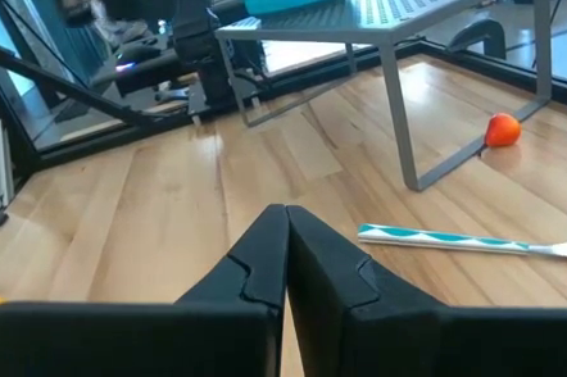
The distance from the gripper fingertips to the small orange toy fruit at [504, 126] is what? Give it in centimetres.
38.0 cm

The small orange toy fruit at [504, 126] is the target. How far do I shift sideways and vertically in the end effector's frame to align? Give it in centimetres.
right: 23.7 cm, down: 6.6 cm

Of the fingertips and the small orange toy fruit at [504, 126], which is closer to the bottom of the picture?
the fingertips

